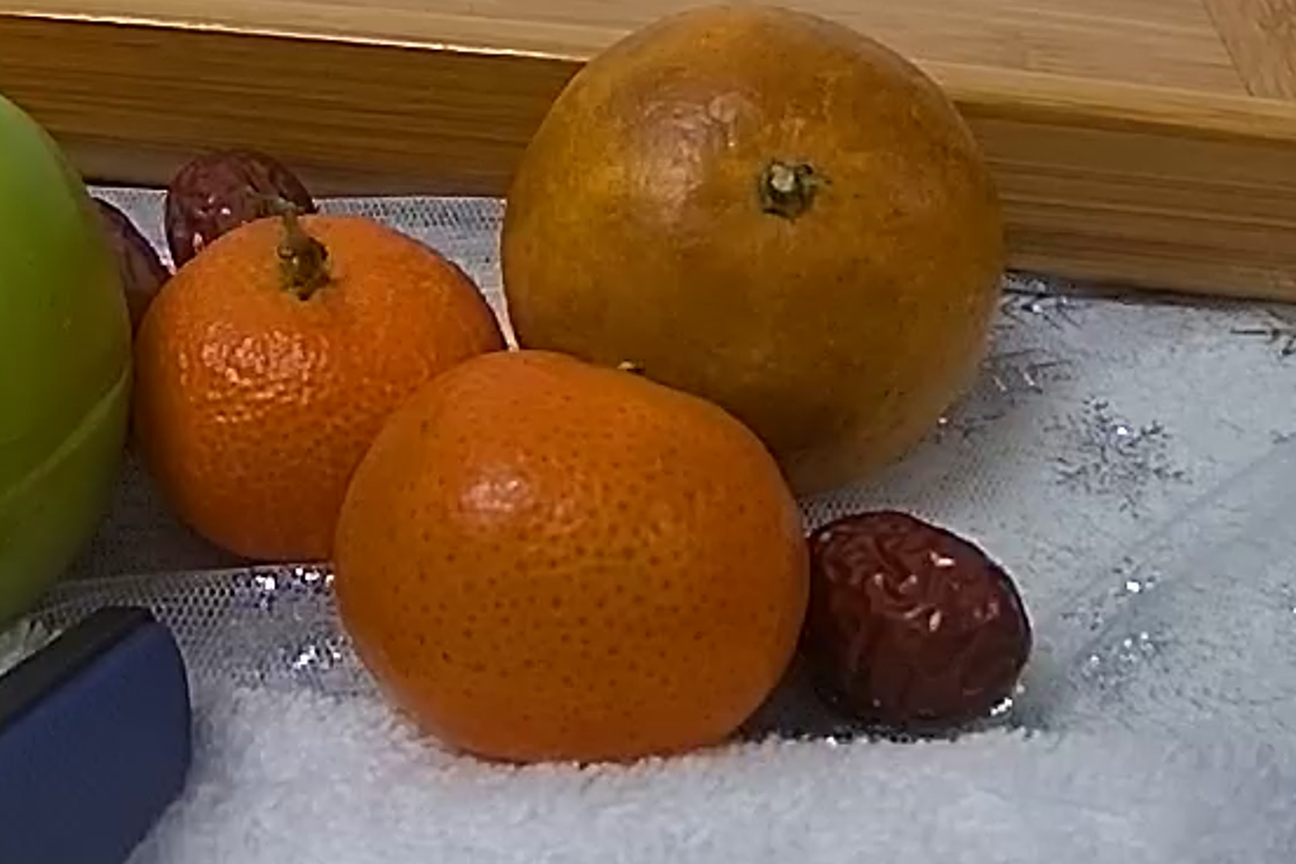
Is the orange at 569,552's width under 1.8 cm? No
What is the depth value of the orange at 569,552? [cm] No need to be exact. About 14 cm
